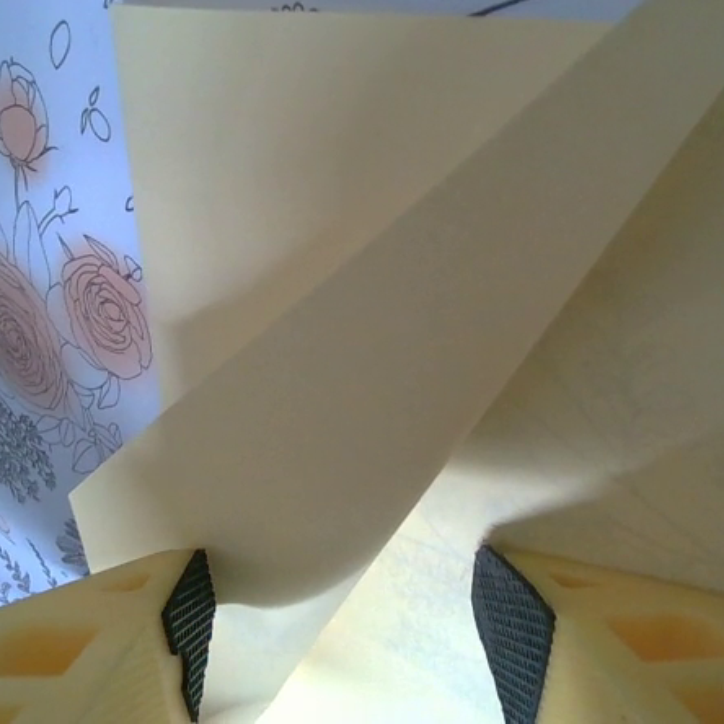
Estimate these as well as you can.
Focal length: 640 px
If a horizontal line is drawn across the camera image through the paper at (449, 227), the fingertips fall below it.
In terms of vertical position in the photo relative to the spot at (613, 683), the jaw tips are further up.
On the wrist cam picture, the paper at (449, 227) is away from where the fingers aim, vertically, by 0.053 m up.
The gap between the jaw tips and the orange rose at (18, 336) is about 0.103 m.
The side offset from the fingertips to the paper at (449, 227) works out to 0.010 m to the right.
